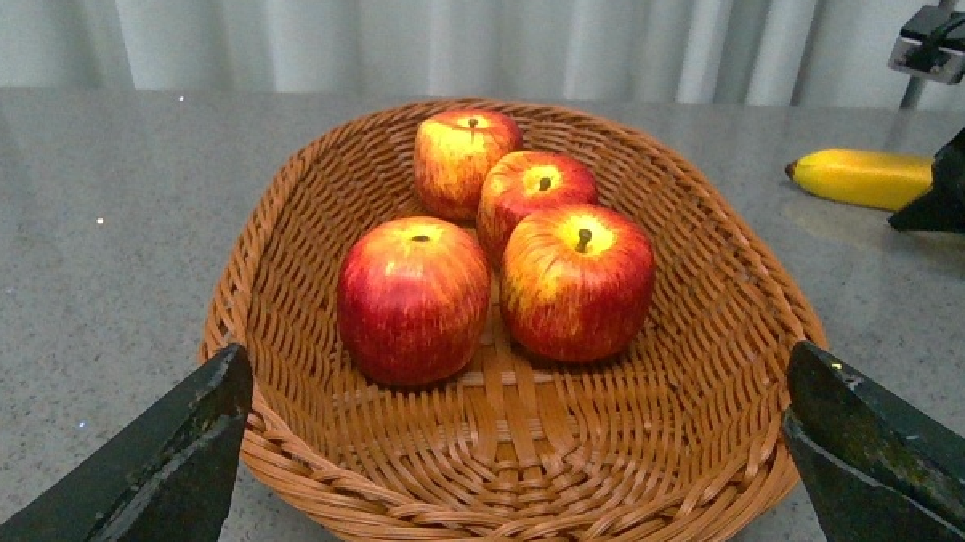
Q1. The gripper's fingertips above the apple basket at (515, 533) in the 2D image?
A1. yes

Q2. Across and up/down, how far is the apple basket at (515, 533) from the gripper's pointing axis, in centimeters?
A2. 0.8 cm right, 8.3 cm down

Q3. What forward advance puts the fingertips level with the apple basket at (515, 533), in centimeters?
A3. ~2.5 cm

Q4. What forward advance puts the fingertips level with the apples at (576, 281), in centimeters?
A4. ~14.1 cm

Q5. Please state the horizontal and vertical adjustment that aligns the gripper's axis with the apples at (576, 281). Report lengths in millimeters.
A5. 43 mm right, 87 mm down

